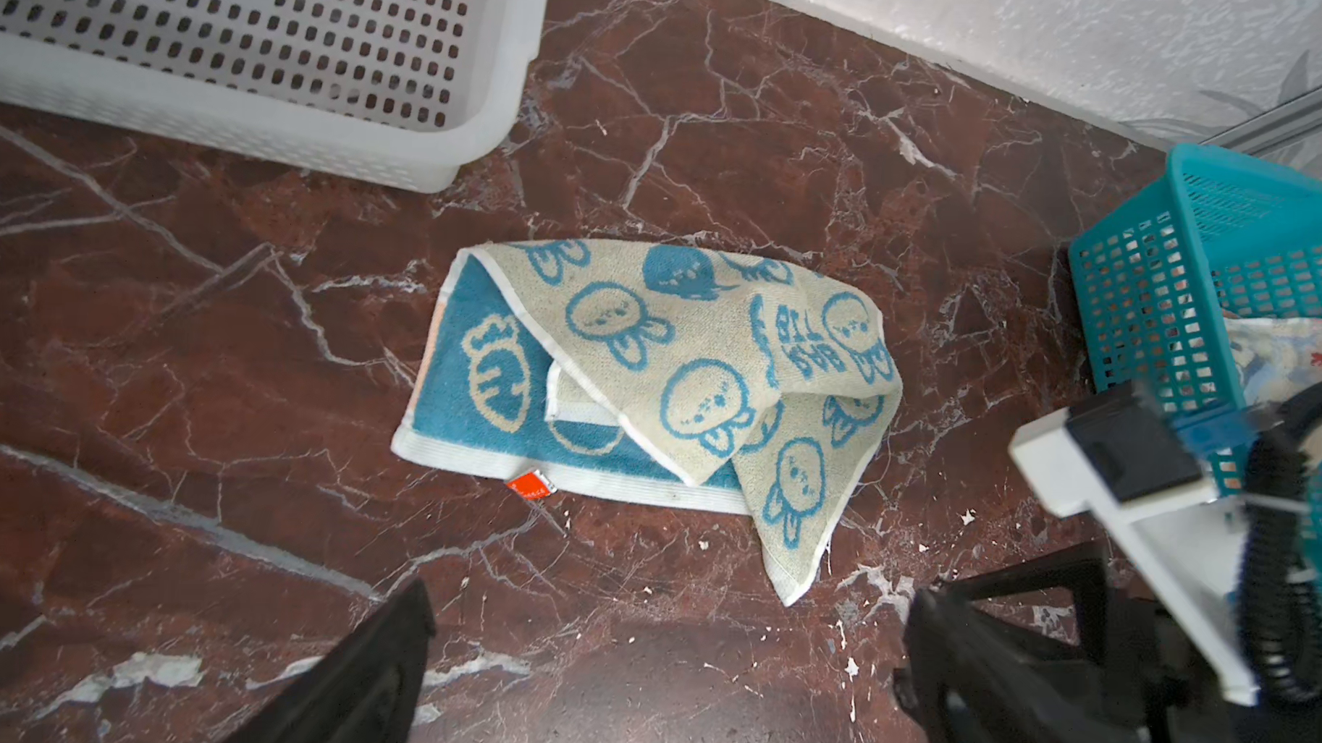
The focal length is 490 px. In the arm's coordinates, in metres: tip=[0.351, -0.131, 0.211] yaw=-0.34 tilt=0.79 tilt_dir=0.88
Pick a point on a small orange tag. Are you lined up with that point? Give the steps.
Small orange tag: pixel (531, 486)
Spot straight below the gripper: (545, 532)
Gap right in the picture ≈ -0.011 m
Gap up in the picture ≈ 0.024 m
Picture right, in the arm's axes = (cos(yaw), sin(yaw)) = (cos(-0.34), sin(-0.34)) = (0.943, -0.333)
Picture up, in the arm's axes = (-sin(yaw), cos(yaw)) = (0.333, 0.943)
Move = gap right × picture right + gap up × picture up = -0.011 × (0.943, -0.333) + 0.024 × (0.333, 0.943) = (-0.002, 0.026) m
New position = tip + move = (0.351, -0.131) + (-0.002, 0.026) = (0.349, -0.105) m
Length of the move = √((-0.002)² + 0.026²) = 0.026 m
Lined up (within 0.02 m)? 0.026 ≥ 0.02, so no
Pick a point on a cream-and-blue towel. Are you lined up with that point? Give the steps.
Cream-and-blue towel: pixel (650, 374)
Spot straight below the gripper: (545, 532)
Gap right in the picture ≈ 0.047 m
Gap up in the picture ≈ 0.078 m
Picture right, in the arm's axes = (cos(yaw), sin(yaw)) = (cos(-0.34), sin(-0.34)) = (0.943, -0.333)
Picture up, in the arm's axes = (-sin(yaw), cos(yaw)) = (0.333, 0.943)
Move = gap right × picture right + gap up × picture up = 0.047 × (0.943, -0.333) + 0.078 × (0.333, 0.943) = (0.070, 0.058) m
New position = tip + move = (0.351, -0.131) + (0.070, 0.058) = (0.421, -0.073) m
Length of the move = √(0.070² + 0.058²) = 0.091 m
Lined up (within 0.02 m)? 0.091 ≥ 0.02, so no
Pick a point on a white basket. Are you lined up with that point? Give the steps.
White basket: pixel (236, 22)
Spot straight below the gripper: (545, 532)
Gap right in the picture ≈ -0.187 m
Gap up in the picture ≈ 0.263 m
Picture right, in the arm's axes = (cos(yaw), sin(yaw)) = (cos(-0.34), sin(-0.34)) = (0.943, -0.333)
Picture up, in the arm's axes = (-sin(yaw), cos(yaw)) = (0.333, 0.943)
Move = gap right × picture right + gap up × picture up = -0.187 × (0.943, -0.333) + 0.263 × (0.333, 0.943) = (-0.089, 0.310) m
New position = tip + move = (0.351, -0.131) + (-0.089, 0.310) = (0.262, 0.179) m
Length of the move = √((-0.089)² + 0.310²) = 0.323 m
Lined up (within 0.02 m)? 0.323 ≥ 0.02, so no
